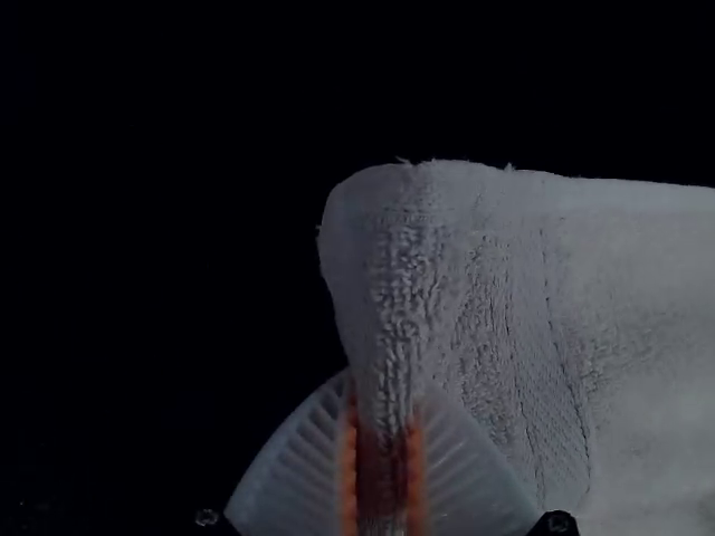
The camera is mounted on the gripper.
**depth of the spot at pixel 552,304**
about 16.4 centimeters

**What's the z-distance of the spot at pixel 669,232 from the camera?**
about 16.9 centimeters

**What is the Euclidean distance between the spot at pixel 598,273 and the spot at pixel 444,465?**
about 8.9 centimeters

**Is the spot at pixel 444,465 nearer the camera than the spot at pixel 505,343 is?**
yes

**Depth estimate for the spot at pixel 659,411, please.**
about 16.7 centimeters

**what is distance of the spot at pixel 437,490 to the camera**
about 9.5 centimeters

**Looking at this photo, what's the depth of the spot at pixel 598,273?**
about 16.6 centimeters

